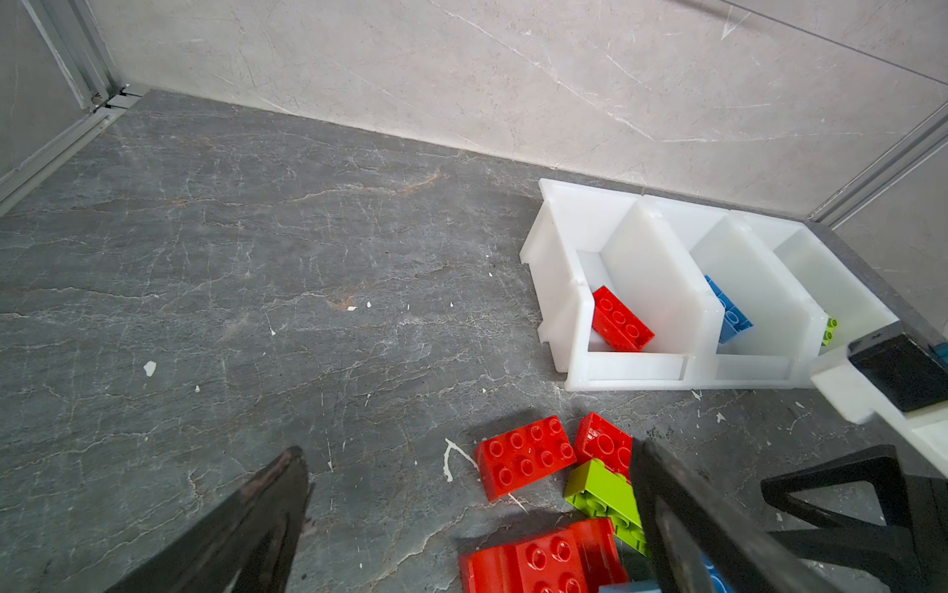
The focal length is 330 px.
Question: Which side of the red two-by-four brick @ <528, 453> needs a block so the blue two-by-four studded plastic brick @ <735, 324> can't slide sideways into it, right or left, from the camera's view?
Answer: Right.

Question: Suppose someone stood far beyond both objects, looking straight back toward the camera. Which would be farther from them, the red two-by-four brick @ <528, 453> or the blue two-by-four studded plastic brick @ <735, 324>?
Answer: The red two-by-four brick.

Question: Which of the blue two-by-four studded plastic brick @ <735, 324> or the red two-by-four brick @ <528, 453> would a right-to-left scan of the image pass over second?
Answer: The red two-by-four brick.

